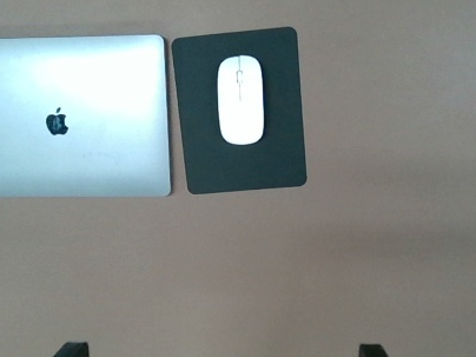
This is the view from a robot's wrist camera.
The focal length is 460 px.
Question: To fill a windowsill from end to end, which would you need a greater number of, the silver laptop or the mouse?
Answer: the mouse

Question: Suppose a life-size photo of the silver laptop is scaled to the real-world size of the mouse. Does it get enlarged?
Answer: no

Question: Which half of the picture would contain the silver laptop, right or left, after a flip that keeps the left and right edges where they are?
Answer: left

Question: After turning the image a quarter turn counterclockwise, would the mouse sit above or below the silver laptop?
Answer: above

